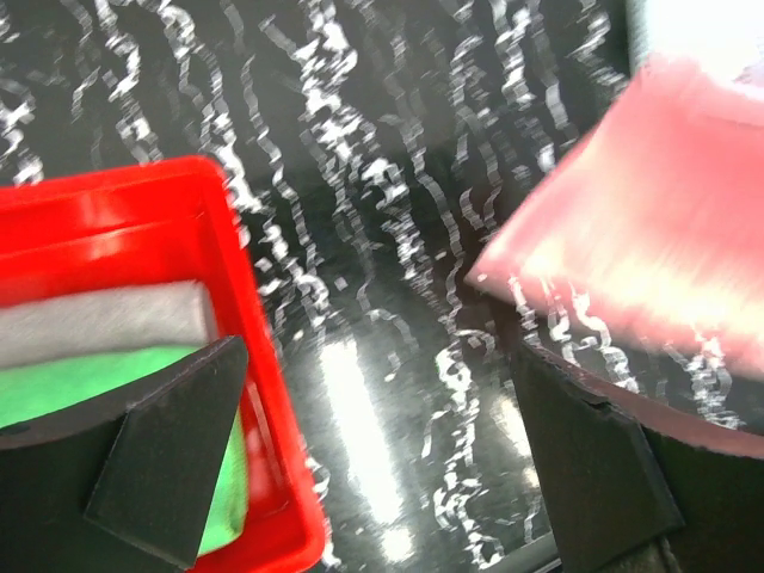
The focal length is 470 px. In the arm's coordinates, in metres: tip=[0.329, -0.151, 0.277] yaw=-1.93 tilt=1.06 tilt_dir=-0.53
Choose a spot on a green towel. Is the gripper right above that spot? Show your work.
Green towel: pixel (36, 390)
Spot straight below the gripper: (288, 362)
Gap right in the picture ≈ -0.169 m
Gap up in the picture ≈ -0.024 m
Picture right, in the arm's axes = (cos(yaw), sin(yaw)) = (cos(-1.93), sin(-1.93)) = (-0.352, -0.936)
Picture up, in the arm's axes = (-sin(yaw), cos(yaw)) = (0.936, -0.352)
Move = gap right × picture right + gap up × picture up = -0.169 × (-0.352, -0.936) + (-0.024) × (0.936, -0.352) = (0.037, 0.167) m
Target = tip + move = (0.329, -0.151) + (0.037, 0.167) = (0.366, 0.016) m
Length of the move = √(0.037² + 0.167²) = 0.171 m
Lined up (within 0.02 m)? 0.171 ≥ 0.02, so no
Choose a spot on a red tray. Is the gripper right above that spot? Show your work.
Red tray: pixel (152, 223)
Spot straight below the gripper: (288, 362)
Gap right in the picture ≈ -0.116 m
Gap up in the picture ≈ 0.107 m
Picture right, in the arm's axes = (cos(yaw), sin(yaw)) = (cos(-1.93), sin(-1.93)) = (-0.352, -0.936)
Picture up, in the arm's axes = (-sin(yaw), cos(yaw)) = (0.936, -0.352)
Move = gap right × picture right + gap up × picture up = -0.116 × (-0.352, -0.936) + 0.107 × (0.936, -0.352) = (0.141, 0.071) m
Target = tip + move = (0.329, -0.151) + (0.141, 0.071) = (0.470, -0.080) m
Length of the move = √(0.141² + 0.071²) = 0.158 m
Lined up (within 0.02 m)? 0.158 ≥ 0.02, so no
